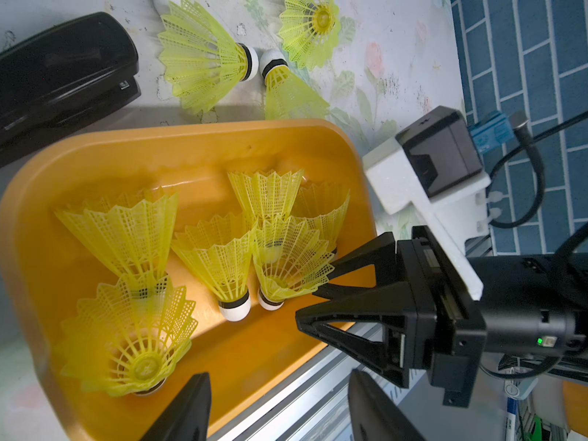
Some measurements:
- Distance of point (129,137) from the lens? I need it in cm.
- Point (129,137) sits about 12.2 centimetres away.
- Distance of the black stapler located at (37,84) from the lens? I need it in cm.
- The black stapler located at (37,84) sits about 12.5 centimetres away.
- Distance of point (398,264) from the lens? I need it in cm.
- Point (398,264) sits about 18.7 centimetres away.
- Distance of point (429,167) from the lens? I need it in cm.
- Point (429,167) sits about 12.1 centimetres away.
